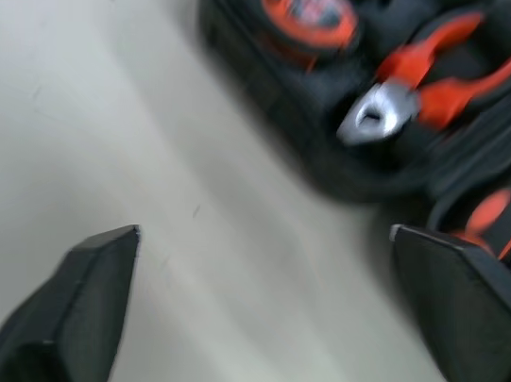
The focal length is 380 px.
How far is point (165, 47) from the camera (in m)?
0.16
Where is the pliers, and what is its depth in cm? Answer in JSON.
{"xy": [399, 100], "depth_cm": 16.4}
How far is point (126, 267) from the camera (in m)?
0.09
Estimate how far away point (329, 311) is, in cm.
13.8
